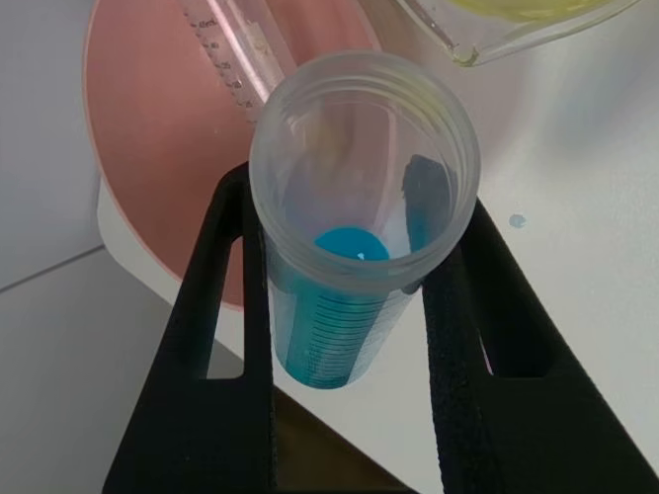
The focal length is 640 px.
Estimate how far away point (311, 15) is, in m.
0.258
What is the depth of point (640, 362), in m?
0.246
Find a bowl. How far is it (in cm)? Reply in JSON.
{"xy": [136, 111], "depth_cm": 28.5}
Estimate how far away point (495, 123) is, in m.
0.253
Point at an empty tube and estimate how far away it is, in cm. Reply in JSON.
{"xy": [230, 21], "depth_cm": 23.5}
